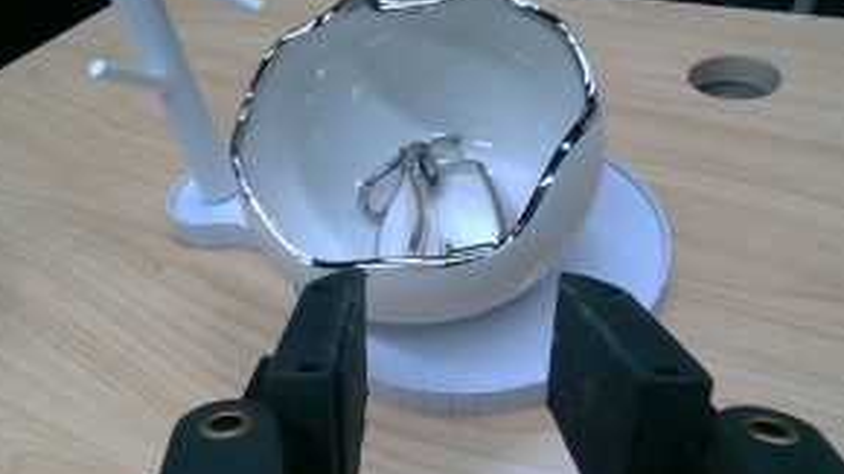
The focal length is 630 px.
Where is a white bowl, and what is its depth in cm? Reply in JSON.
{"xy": [435, 59], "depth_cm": 27.4}
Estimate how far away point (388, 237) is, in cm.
24.3
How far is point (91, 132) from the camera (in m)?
0.437
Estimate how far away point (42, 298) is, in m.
0.328
